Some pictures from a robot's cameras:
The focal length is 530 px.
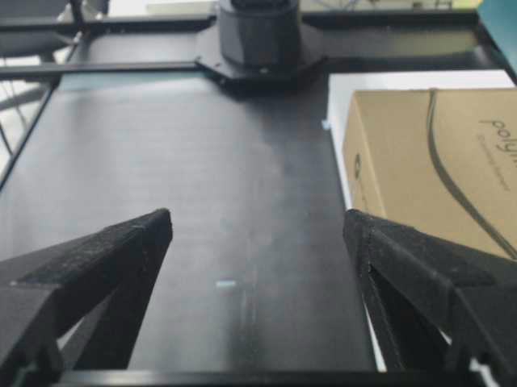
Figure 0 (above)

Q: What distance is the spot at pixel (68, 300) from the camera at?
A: 0.090 metres
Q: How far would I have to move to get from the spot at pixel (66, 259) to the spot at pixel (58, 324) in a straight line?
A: 0.020 metres
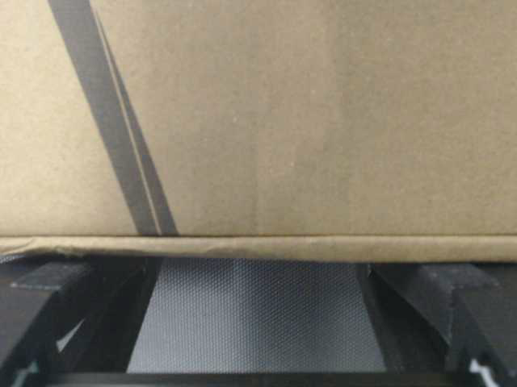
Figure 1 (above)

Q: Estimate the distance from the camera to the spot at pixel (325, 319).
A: 0.167 metres
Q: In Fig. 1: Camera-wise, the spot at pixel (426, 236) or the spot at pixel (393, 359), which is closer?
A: the spot at pixel (426, 236)
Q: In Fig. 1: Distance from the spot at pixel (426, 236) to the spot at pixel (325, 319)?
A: 0.081 metres
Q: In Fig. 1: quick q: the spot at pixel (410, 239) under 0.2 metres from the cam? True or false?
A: true
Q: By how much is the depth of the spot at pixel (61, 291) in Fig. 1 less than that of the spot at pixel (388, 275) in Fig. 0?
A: 0.030 metres
